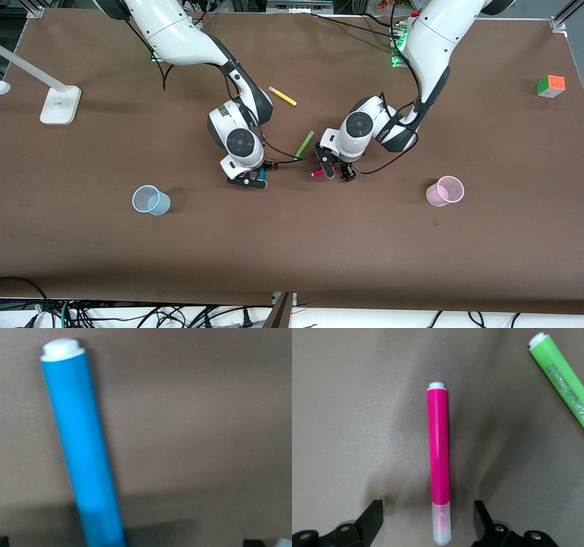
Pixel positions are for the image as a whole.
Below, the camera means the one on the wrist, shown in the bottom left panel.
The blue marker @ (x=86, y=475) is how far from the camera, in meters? Roughly 0.156 m.
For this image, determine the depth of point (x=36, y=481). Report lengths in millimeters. Point (x=36, y=481) sits about 167 mm away.
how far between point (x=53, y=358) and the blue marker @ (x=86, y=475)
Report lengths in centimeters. It comes to 4.7 cm.
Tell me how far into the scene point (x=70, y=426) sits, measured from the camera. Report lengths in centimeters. Roughly 14.7 cm.
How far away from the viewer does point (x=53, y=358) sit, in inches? I'd say 5.5 in.
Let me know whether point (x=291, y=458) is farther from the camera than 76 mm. Yes.
